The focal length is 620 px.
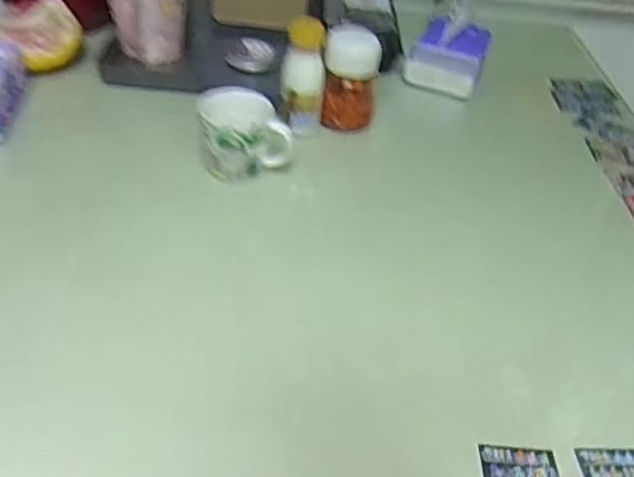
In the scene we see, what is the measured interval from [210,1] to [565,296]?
0.618 meters

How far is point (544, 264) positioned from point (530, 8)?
72.3 centimetres

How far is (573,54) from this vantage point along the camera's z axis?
1.093 m

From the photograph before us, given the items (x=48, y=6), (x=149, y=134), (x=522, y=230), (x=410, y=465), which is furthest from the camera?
(x=48, y=6)

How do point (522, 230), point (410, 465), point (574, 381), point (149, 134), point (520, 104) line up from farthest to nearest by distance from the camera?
point (520, 104) > point (149, 134) > point (522, 230) > point (574, 381) > point (410, 465)

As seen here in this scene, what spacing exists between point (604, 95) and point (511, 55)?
0.590 ft

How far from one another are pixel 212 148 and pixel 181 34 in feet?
0.835

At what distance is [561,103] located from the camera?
950mm

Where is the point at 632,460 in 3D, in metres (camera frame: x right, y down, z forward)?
(0.250, 0.175, 0.491)

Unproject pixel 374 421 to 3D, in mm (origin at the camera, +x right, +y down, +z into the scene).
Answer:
(48, 154, 522)

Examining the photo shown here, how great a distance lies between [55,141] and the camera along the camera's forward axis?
744 mm

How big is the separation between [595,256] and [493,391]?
21.7 centimetres

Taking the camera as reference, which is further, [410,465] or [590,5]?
[590,5]

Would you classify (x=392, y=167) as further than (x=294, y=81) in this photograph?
Yes

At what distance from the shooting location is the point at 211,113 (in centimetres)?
66.3

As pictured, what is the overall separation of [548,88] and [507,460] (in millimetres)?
687

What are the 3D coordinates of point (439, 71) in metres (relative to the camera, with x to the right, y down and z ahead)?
(0.177, -0.240, 0.896)

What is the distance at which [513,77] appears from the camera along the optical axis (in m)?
1.017

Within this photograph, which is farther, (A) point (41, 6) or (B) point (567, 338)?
(A) point (41, 6)

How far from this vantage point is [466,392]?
524 millimetres

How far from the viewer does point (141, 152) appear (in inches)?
29.95

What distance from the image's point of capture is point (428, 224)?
2.417 ft

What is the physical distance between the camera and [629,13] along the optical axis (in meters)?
1.142
